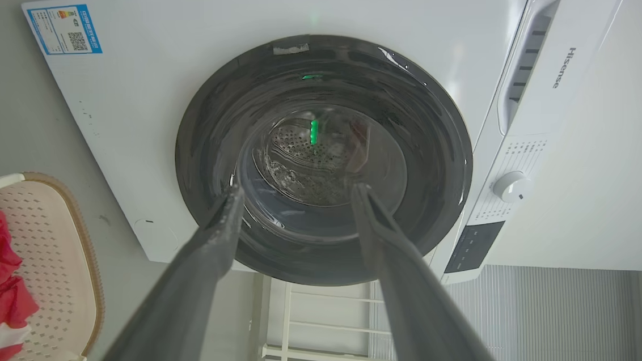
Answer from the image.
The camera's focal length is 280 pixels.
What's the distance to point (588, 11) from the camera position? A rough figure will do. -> 333 mm
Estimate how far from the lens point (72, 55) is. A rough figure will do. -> 398 mm
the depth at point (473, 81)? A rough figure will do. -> 376 mm
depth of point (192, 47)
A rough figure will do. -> 376 mm
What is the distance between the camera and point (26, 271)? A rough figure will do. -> 371 mm
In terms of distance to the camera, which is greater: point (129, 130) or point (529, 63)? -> point (129, 130)
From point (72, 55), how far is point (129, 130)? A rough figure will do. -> 139 mm
